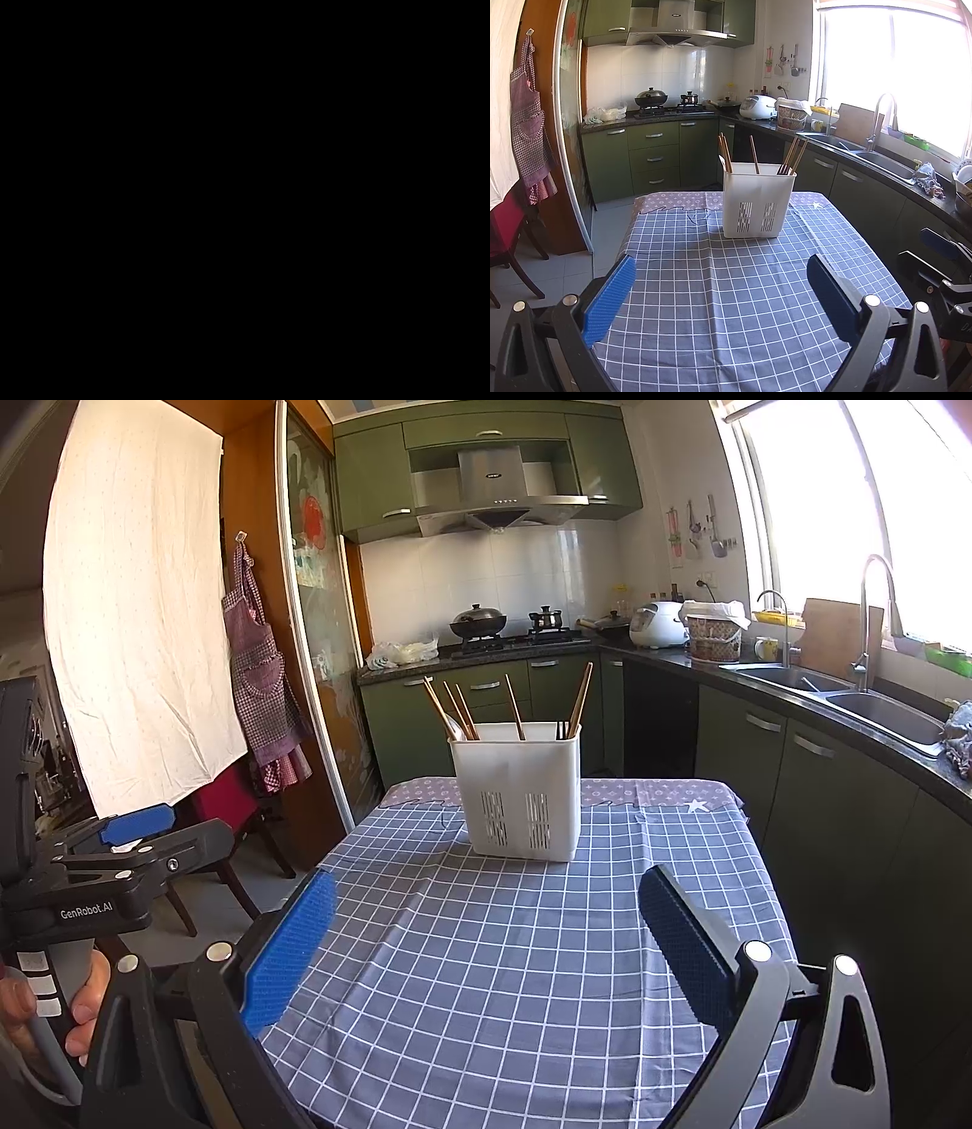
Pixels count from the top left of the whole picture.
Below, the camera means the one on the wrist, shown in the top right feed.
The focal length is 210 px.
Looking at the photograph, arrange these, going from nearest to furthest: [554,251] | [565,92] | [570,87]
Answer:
1. [565,92]
2. [570,87]
3. [554,251]

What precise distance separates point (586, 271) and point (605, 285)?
1446 mm

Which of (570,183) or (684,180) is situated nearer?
(570,183)

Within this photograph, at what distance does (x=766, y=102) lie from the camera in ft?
5.316

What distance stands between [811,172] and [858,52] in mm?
1205

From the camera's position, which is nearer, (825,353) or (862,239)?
(825,353)

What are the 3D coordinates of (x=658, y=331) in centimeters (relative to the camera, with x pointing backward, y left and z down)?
(-25.2, 10.6, 20.3)

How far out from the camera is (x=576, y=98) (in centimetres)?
123.9

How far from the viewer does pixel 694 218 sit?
52.8cm

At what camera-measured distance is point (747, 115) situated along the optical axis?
5.499 feet

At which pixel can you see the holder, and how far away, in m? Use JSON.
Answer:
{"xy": [758, 202], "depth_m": 0.423}

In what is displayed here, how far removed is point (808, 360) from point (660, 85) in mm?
2421

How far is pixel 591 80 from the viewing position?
152.5 cm

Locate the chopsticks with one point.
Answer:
(792, 157)

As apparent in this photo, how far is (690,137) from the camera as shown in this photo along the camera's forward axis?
1.873 metres

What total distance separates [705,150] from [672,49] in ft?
4.096

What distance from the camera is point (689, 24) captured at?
152.1 cm

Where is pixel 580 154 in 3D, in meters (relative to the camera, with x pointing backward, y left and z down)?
(-1.387, 1.245, -0.350)

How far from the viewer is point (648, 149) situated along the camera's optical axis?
5.641 feet
